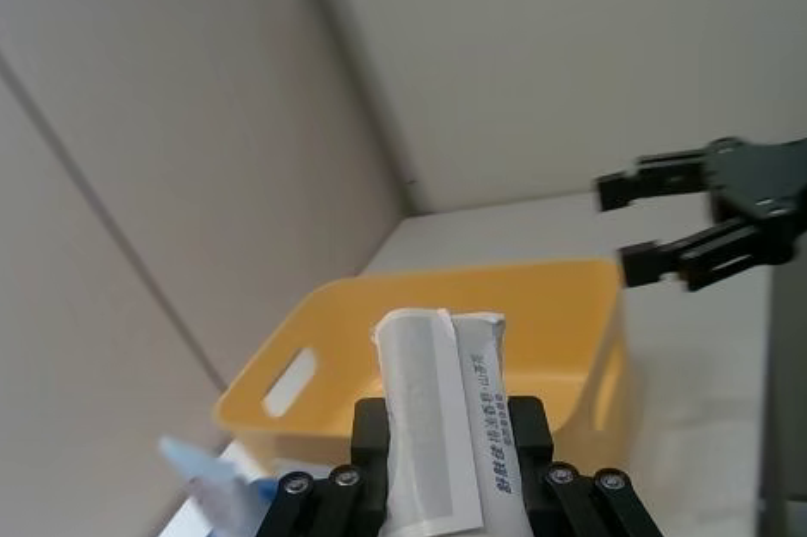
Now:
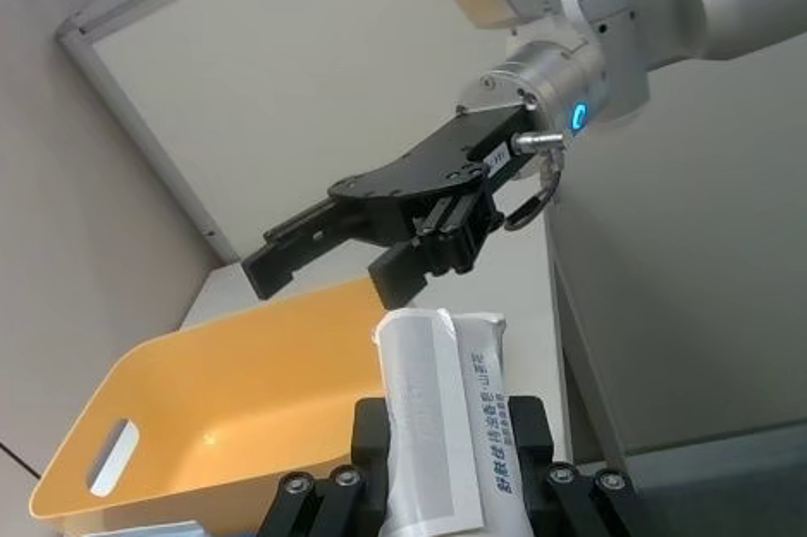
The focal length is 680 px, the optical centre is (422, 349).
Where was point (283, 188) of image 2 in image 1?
[492, 150]
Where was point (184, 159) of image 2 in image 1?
[403, 105]
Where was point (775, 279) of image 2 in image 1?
out of view
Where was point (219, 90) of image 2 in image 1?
[452, 41]
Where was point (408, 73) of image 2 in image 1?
[653, 49]
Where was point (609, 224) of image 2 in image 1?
out of view
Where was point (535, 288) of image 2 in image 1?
[747, 305]
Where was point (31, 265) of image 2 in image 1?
[250, 186]
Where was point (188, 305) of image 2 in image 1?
[376, 249]
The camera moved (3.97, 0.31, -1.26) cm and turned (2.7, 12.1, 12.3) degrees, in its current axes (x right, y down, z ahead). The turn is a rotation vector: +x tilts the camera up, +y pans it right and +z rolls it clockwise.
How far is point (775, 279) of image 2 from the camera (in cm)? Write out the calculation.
In image 1: out of view, so can't triangulate
Depth ≈ 104.0 cm
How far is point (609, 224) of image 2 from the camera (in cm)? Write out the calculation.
In image 1: out of view, so can't triangulate
Depth ≈ 98.9 cm
